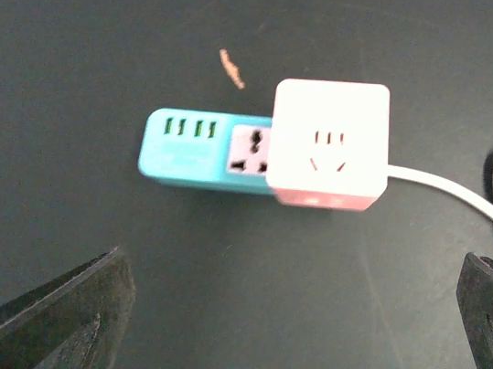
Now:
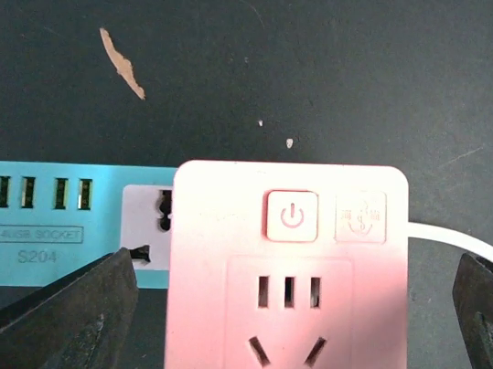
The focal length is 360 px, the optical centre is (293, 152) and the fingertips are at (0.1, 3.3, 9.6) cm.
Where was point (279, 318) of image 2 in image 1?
[324, 149]
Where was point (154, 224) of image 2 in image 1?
[249, 148]
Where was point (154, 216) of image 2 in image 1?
[249, 144]
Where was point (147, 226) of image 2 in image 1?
[245, 149]
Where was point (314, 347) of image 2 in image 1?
[340, 166]
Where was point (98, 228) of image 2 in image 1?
[217, 148]
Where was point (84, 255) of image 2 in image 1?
[209, 163]
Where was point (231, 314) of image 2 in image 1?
[301, 146]
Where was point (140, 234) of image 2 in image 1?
[241, 153]
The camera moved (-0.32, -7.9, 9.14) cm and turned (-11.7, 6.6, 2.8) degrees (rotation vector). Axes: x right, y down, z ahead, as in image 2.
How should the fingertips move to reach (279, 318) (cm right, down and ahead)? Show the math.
In image 1: (324, 149)
Lens distortion: small
Without the rotation = (324, 149) rotated by (11.7, -6.6, -2.8) degrees = (281, 74)
Shift in y = 74 - 318 = -244 px
Pixels from centre = 74 - 152 = -78 px
Depth = (focal length * move down - pixels from centre * move ahead) / shift = (360 * (-7.9) - (-78) * 9.14) / (-244) = (-2844 - (-712.92)) / (-244) = -2131.08 / (-244) = 8.7 cm
Right of the camera = (x - centre x) * depth / focal length = (279 - 293) * 8.7 / 360 = -0.3 cm
Down from the camera = (y - centre y) * depth / focal length = (318 - 152) * 8.7 / 360 = 4.0 cm
From the fingertips = (right, down, depth) - fingertips = (-0.3, 4.0, 8.7) - (0.1, 3.3, 9.6) = (-0.4, 0.7, -0.9) cm
If I closed now, would that point be between the fingertips? yes
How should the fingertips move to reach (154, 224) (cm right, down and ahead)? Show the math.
In image 1: (249, 148)
Lens distortion: small
Without the rotation = (249, 148) rotated by (11.7, -6.6, -2.8) degrees = (202, 76)
Shift in y = 76 - 224 = -148 px
Pixels from centre = 76 - 152 = -76 px
Depth = (focal length * move down - pixels from centre * move ahead) / shift = (360 * (-7.9) - (-76) * 9.14) / (-148) = (-2844 - (-694.64)) / (-148) = -2149.36 / (-148) = 14.5 cm
Right of the camera = (x - centre x) * depth / focal length = (154 - 293) * 14.5 / 360 = -5.6 cm
Down from the camera = (y - centre y) * depth / focal length = (224 - 152) * 14.5 / 360 = 2.9 cm
From the fingertips = (right, down, depth) - fingertips = (-5.6, 2.9, 14.5) - (0.1, 3.3, 9.6) = (-5.7, -0.4, 4.9) cm
If I closed now, would that point be between the fingertips? no
